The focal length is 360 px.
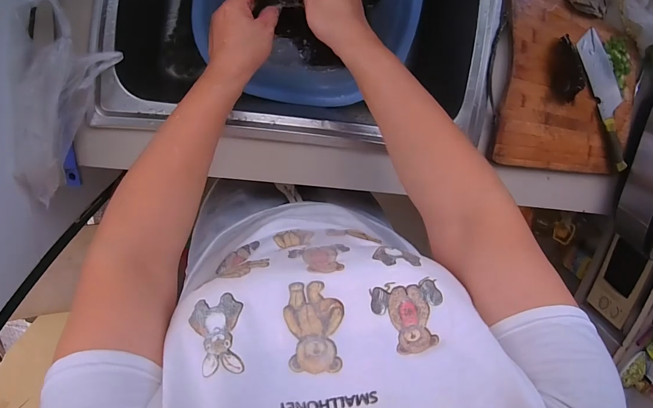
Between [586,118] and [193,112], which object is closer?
[193,112]

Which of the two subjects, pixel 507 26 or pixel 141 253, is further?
pixel 507 26

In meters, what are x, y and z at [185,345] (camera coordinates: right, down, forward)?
(-0.091, 0.093, 0.210)

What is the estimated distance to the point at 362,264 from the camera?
0.267m

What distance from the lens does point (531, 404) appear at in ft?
0.544

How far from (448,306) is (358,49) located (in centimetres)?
24.8

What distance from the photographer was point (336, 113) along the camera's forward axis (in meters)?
0.518

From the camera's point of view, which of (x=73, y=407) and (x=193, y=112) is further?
(x=193, y=112)

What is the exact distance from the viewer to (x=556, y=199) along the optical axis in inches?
22.21

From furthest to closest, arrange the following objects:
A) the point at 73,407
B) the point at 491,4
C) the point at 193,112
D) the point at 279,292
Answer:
the point at 491,4 > the point at 193,112 > the point at 279,292 > the point at 73,407

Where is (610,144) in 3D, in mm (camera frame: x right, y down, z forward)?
(528, -102, 507)

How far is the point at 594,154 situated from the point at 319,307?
0.593m

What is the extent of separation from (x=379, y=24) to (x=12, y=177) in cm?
60.5

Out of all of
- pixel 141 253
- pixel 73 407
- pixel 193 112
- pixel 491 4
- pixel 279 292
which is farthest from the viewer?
pixel 491 4

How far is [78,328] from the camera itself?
0.203 m

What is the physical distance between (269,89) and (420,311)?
1.342 ft

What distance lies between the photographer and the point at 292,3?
351 mm

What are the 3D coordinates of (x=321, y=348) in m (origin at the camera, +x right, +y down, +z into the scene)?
(-0.002, 0.092, 0.217)

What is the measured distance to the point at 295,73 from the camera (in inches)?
21.27

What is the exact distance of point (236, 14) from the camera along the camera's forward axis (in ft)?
1.036

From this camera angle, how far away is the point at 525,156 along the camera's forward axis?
0.489 metres

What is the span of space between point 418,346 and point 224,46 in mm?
308

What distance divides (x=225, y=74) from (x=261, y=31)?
0.200ft
